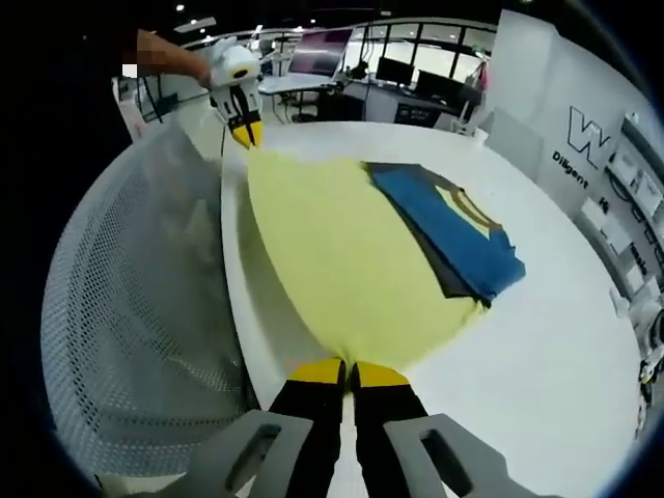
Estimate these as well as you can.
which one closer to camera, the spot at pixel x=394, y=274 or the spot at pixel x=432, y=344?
the spot at pixel x=432, y=344
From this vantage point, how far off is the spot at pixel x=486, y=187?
~48.6 centimeters
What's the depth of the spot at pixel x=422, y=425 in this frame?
~5.1 centimeters
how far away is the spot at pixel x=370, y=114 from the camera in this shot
~212.1 centimeters
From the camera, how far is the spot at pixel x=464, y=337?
~21.5 centimeters
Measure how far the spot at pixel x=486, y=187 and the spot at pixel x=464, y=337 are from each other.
~46.7 centimeters
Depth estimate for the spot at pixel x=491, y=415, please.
~15.3 centimeters
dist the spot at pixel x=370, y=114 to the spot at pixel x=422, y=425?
~270.4 centimeters
